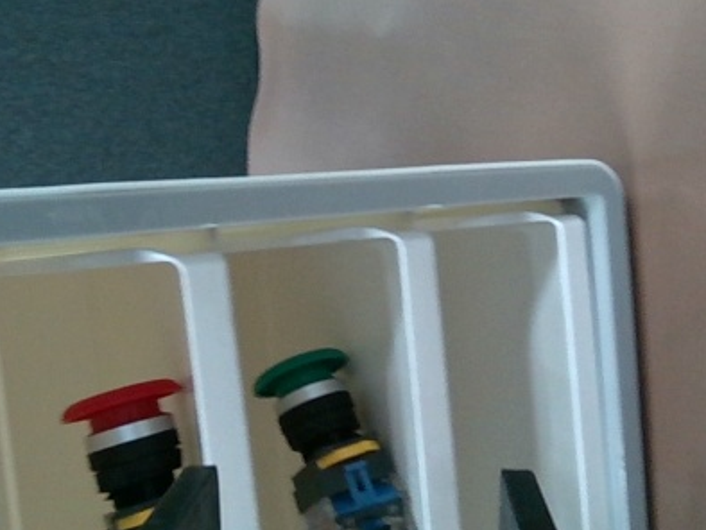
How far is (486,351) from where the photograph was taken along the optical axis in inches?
10.06

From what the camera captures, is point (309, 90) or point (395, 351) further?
point (309, 90)

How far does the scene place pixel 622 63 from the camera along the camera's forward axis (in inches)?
9.76

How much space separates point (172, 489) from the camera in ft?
0.485

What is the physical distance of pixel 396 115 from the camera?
0.400 meters

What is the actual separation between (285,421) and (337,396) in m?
0.021

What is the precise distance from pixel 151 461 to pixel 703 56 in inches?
9.09

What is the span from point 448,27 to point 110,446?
0.247m

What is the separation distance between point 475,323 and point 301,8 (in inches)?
13.75

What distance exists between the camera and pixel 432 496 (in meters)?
0.218

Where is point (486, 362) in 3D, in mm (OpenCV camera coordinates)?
(50, 36, 256)

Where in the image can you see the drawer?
[38, 344]

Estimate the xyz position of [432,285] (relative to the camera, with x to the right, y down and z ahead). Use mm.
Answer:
(25, 7, 219)

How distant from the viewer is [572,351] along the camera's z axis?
24.5 cm

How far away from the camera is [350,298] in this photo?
24.8 centimetres

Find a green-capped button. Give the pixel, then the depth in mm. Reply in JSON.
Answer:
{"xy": [332, 459], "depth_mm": 245}

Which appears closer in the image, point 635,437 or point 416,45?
point 635,437

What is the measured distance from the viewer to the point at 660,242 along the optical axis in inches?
9.42

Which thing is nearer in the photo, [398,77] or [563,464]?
[563,464]
